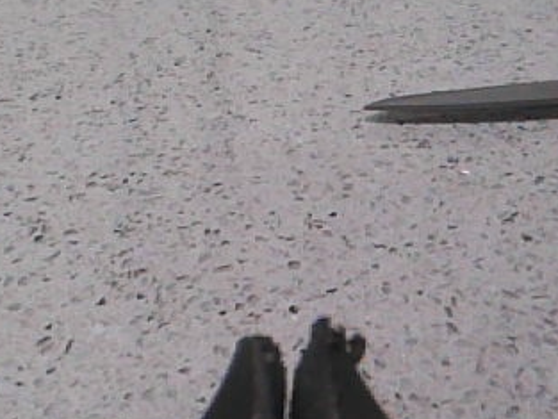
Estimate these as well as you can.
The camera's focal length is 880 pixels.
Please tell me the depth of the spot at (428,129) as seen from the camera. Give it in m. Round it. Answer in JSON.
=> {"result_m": 0.24}
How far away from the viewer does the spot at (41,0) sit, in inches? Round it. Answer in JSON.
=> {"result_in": 12}
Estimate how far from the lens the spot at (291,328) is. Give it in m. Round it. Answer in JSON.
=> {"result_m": 0.18}
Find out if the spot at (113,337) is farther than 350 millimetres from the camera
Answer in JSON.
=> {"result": false}
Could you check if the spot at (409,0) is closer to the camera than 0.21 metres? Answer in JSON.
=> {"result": false}
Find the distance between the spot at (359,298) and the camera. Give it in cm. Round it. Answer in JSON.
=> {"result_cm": 19}
